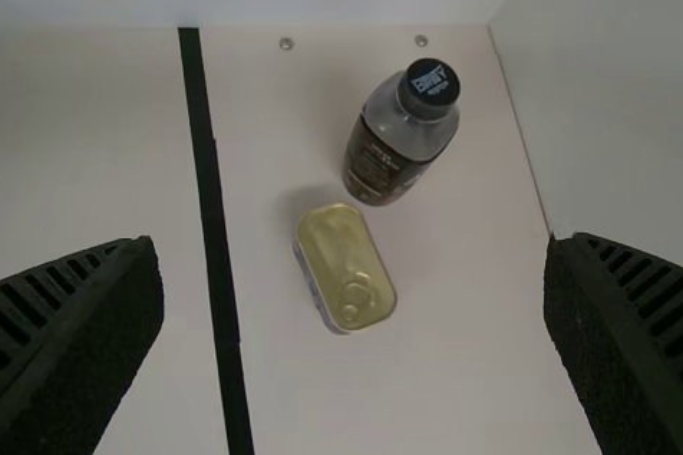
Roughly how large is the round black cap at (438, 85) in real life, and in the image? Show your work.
Real span ≈ 3.7 cm
Opposite edges: (408, 70), (458, 95)
Apparent span = √((458 − 408)² + (95 − 70)²) = 56 px
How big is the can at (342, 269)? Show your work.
Real span ≈ 9.9 cm
Opposite edges: (316, 210), (367, 325)
Apparent span = √((367 − 316)² + (325 − 210)²) = 126 px
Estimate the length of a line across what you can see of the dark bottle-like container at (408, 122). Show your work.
Real span ≈ 6.4 cm
Opposite edges: (367, 101), (434, 160)
Apparent span = √((434 − 367)² + (160 − 101)²) = 89 px
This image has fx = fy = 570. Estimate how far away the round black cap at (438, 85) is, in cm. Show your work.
Distance from the camera = focal length × real span / apparent span = 570 × 3.7 / 56 = 37.7 cm
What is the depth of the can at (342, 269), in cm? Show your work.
Distance from the camera = focal length × real span / apparent span = 570 × 9.9 / 126 = 44.8 cm
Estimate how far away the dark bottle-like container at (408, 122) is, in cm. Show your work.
Distance from the camera = focal length × real span / apparent span = 570 × 6.4 / 89 = 41.0 cm
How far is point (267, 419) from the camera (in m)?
0.432
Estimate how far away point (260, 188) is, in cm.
49.1
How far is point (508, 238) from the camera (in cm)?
54.1
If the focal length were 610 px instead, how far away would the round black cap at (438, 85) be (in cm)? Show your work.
Distance from the camera = focal length × real span / apparent span = 610 × 3.7 / 56 = 40.3 cm
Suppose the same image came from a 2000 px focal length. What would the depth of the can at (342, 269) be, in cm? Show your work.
Distance from the camera = focal length × real span / apparent span = 2000 × 9.9 / 126 = 157.1 cm
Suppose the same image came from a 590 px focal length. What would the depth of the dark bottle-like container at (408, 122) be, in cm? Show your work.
Distance from the camera = focal length × real span / apparent span = 590 × 6.4 / 89 = 42.4 cm
